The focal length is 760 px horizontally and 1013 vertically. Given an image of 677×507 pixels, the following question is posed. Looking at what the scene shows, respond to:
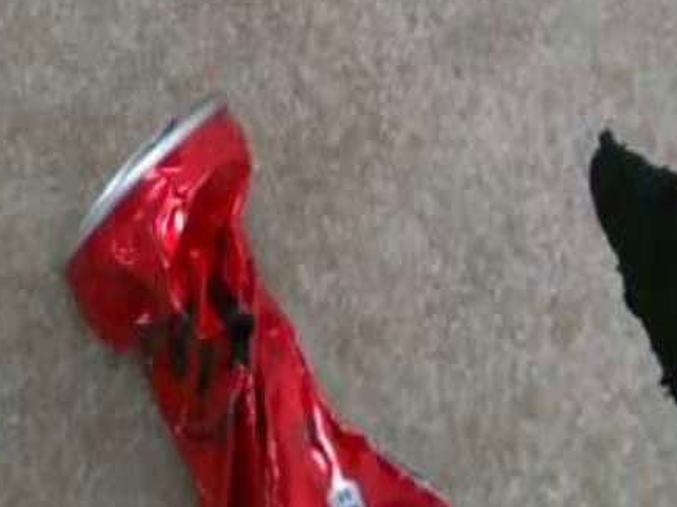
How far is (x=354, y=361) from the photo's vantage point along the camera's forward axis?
0.746 ft

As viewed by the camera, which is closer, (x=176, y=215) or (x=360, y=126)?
(x=176, y=215)

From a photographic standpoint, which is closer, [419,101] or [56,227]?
[56,227]

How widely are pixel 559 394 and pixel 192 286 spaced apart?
0.135m

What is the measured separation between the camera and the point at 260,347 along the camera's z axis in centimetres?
17.2

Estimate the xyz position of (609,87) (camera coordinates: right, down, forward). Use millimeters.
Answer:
(103, -49, 309)

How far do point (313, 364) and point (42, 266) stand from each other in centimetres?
7.9

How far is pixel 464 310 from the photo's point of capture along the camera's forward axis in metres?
0.248

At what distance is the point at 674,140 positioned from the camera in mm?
311

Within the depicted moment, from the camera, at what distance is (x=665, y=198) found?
4.45 inches

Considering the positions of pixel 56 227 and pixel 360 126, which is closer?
pixel 56 227

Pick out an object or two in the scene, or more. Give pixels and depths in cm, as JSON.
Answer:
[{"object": "can", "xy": [243, 380], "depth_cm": 16.7}]

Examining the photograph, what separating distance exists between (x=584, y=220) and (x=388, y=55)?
0.265 feet

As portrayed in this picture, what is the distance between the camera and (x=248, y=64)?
24.9cm

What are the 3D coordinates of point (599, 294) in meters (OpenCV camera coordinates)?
(0.086, 0.010, 0.271)

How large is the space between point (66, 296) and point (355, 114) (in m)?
0.108

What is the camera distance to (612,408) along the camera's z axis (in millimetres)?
256

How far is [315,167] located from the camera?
245 millimetres
